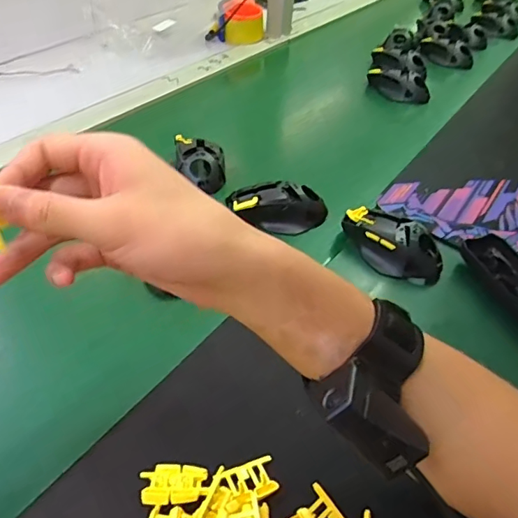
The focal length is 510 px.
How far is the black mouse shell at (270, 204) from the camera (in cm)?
58.7
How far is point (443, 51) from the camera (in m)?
0.946
